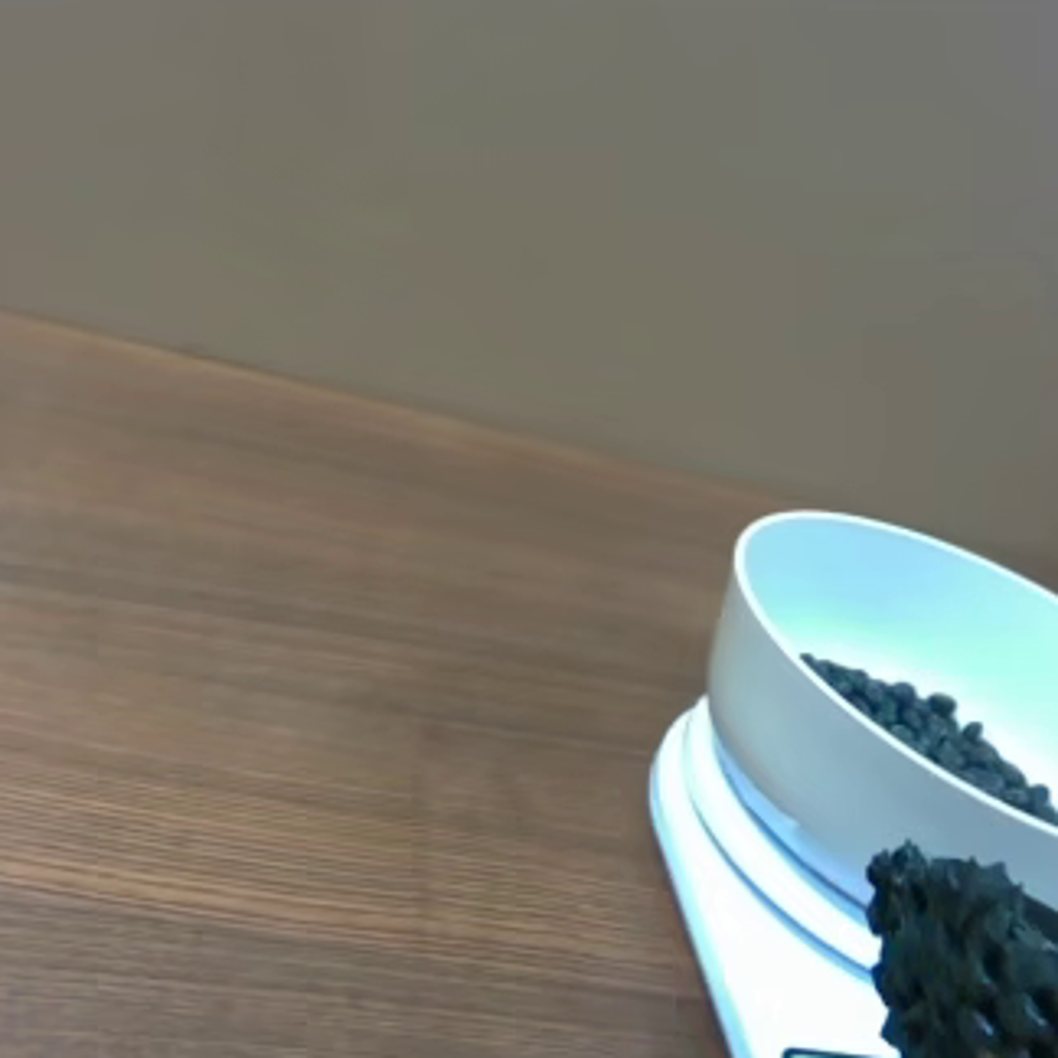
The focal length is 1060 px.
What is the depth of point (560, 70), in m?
0.542
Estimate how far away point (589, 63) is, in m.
0.541
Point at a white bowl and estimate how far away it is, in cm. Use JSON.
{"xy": [857, 592], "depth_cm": 40.0}
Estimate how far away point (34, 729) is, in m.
0.328
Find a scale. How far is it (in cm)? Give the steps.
Location: (785, 945)
Endpoints: (695, 940), (837, 891)
Span in the image = sqrt((837 - 695)^2 + (940 - 891)^2) = 150 px
Physical span ≈ 4.3 cm
Depth = focal length * physical span / span in the image = 1060 * 4.3 / 150 = 30.4 cm
